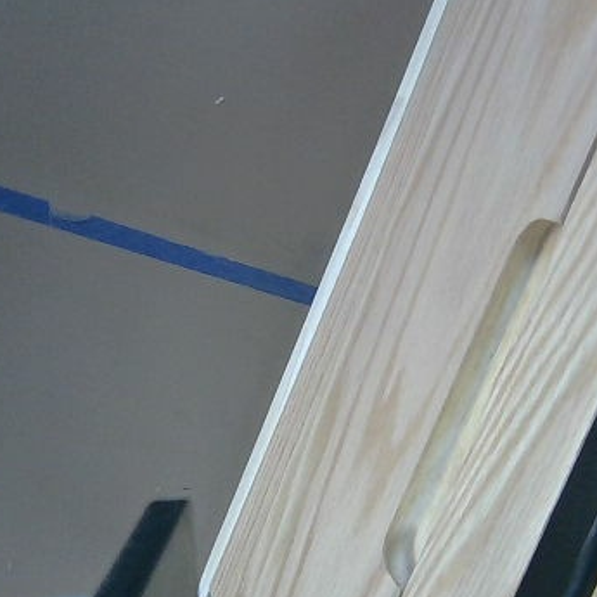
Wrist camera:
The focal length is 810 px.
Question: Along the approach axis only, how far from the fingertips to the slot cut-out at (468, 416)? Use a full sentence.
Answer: The fingertips would come level with the slot cut-out at (468, 416) after a forward move of 9.2 cm.

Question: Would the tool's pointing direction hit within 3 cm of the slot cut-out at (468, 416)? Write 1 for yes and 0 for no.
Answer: 1

